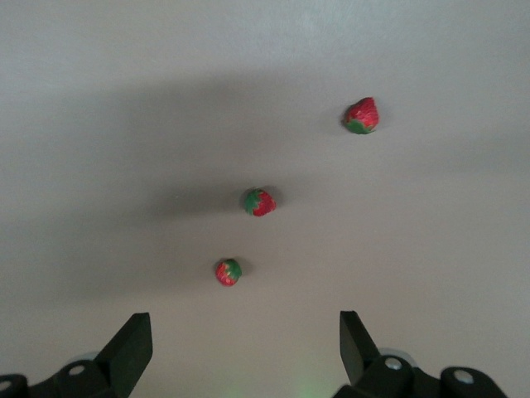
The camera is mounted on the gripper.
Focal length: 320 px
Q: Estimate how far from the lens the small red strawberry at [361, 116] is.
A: Roughly 31.8 cm from the viewpoint.
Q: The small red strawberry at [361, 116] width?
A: About 3.6 cm.
